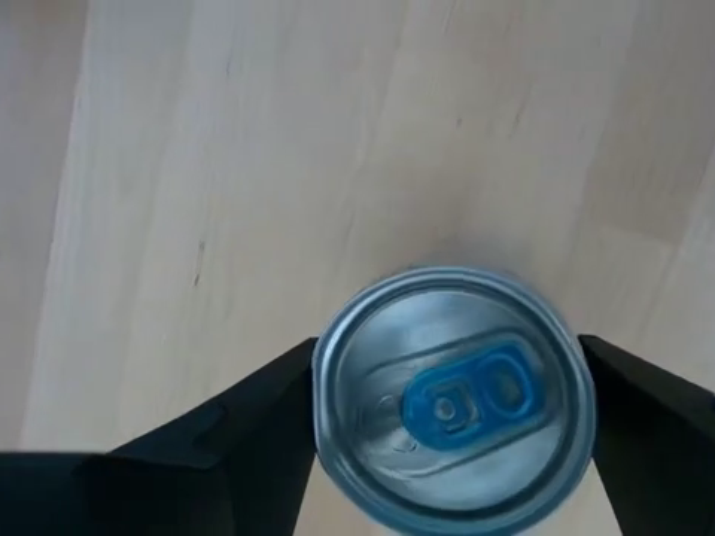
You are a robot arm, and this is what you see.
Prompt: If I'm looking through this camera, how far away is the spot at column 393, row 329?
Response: ~3.7 in

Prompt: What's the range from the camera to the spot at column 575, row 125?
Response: ~7.8 in

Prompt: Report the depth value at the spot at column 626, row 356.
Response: ~3.5 in

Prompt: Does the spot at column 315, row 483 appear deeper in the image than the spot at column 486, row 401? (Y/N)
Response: Y

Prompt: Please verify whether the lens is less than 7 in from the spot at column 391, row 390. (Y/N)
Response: Y

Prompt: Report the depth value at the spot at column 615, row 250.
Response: ~8.0 in

